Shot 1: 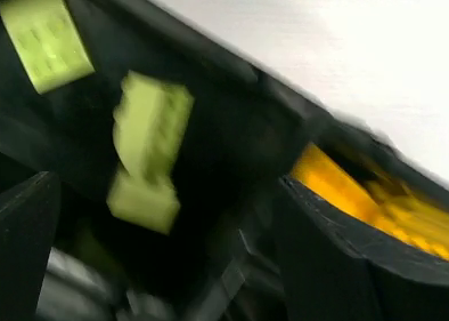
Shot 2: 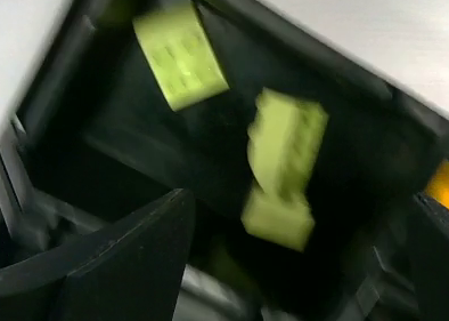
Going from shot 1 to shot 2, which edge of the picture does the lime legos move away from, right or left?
left
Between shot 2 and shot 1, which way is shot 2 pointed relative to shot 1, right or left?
left
